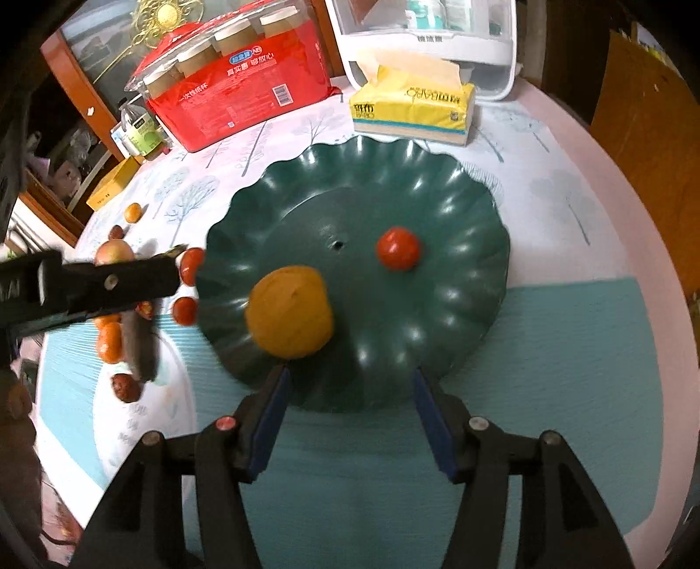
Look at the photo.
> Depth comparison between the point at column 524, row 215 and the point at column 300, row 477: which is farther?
the point at column 524, row 215
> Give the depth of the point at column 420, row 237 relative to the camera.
19.2 cm
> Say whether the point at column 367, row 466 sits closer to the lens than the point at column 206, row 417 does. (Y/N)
Y
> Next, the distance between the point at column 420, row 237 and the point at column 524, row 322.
9.9 cm
